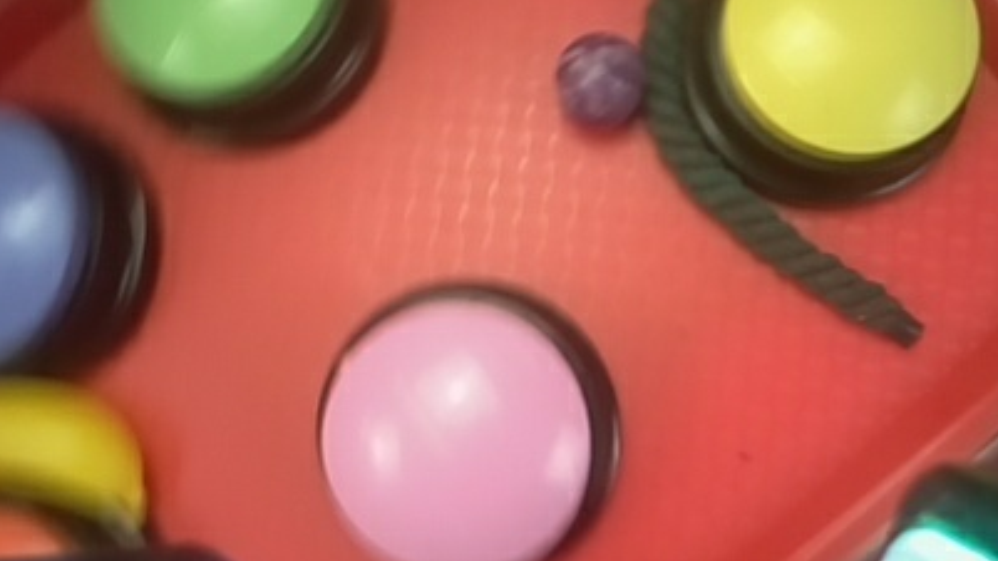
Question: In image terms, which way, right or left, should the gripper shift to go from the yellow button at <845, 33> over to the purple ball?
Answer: left

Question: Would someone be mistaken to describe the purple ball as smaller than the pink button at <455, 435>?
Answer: no

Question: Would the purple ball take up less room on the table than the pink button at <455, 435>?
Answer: yes

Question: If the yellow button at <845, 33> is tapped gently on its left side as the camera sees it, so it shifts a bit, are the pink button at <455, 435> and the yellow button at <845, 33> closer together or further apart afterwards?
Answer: further apart

